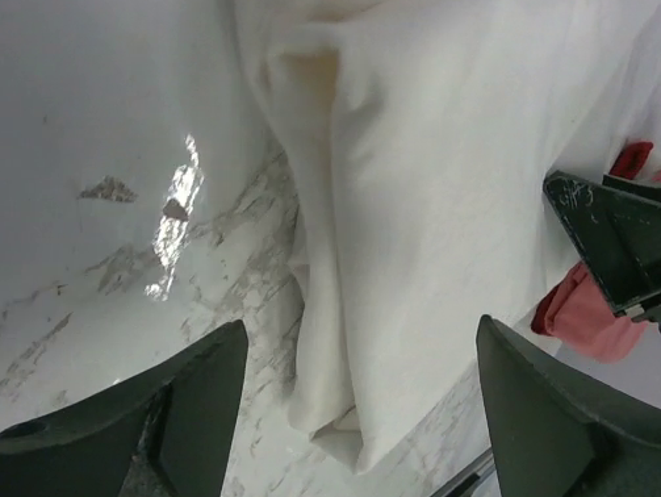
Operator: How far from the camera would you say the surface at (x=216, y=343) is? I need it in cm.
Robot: 12.1 centimetres
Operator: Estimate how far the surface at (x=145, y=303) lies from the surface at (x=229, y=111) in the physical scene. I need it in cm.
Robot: 5.9 centimetres
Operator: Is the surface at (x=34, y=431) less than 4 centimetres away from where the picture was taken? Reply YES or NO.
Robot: NO
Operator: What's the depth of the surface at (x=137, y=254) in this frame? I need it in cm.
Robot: 14.2 centimetres
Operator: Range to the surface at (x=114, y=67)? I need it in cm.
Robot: 11.6 centimetres
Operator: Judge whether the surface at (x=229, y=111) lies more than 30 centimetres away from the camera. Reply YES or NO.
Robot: NO
